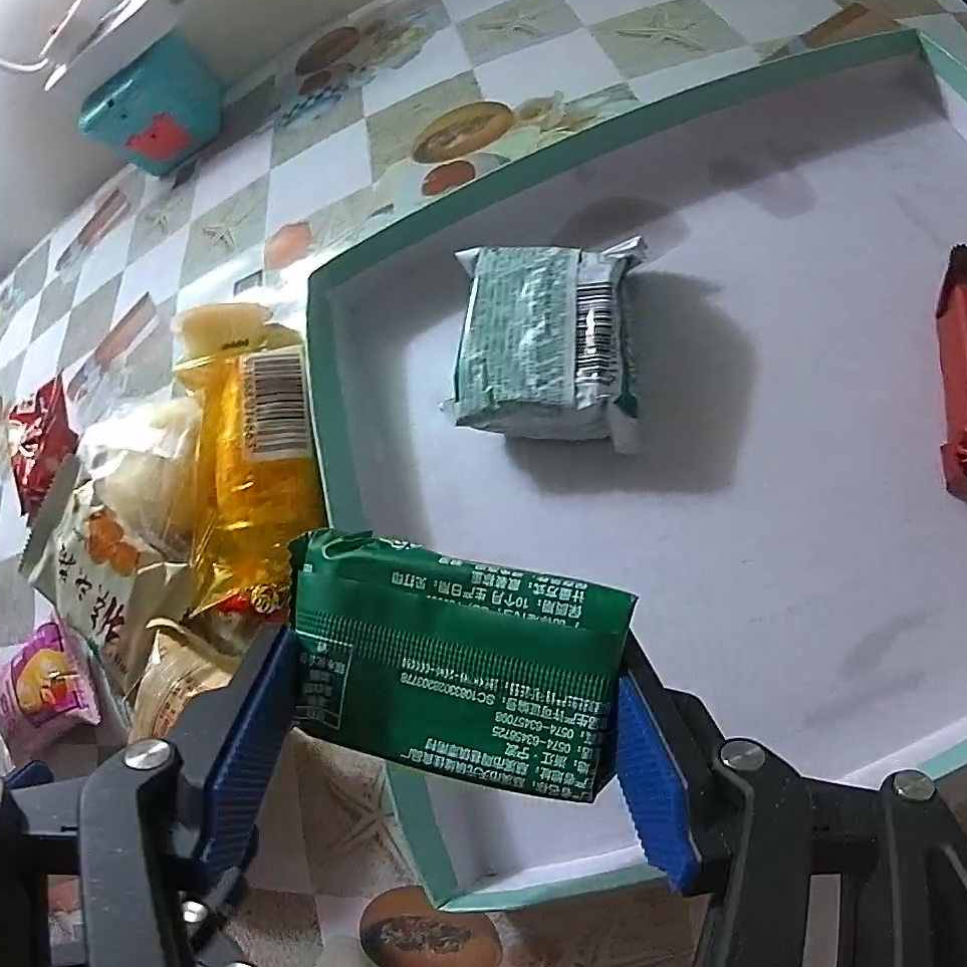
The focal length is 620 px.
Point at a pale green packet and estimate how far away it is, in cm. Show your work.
Position in the image: (542, 340)
Edge pixels: (460, 338), (629, 345)
Apparent size = √((629 − 460)² + (345 − 338)²) = 169 px
Actual size ≈ 5.4 cm
Depth = focal length × actual size / apparent size = 620 × 5.4 / 169 = 19.8 cm
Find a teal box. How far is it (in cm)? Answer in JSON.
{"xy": [151, 104], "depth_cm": 33.4}
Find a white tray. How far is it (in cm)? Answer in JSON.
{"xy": [326, 386], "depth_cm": 22.4}
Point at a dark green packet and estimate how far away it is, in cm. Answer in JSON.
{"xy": [457, 649], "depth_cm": 10.5}
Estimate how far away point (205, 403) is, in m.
0.233
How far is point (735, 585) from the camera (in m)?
0.163
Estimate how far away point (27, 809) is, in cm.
6.3
